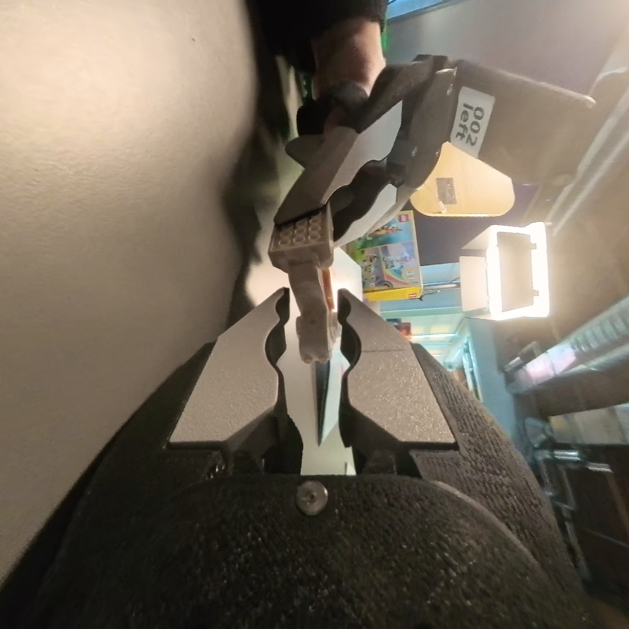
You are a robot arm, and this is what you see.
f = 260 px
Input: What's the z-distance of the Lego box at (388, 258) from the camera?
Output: 53.5 cm
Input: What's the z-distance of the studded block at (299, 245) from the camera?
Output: 13.0 cm
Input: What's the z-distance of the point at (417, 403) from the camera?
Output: 7.3 cm
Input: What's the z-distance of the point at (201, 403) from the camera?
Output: 7.3 cm
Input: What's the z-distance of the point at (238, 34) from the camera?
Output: 15.3 cm
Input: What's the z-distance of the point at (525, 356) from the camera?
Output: 408.8 cm
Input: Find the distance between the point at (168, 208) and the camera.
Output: 9.3 cm
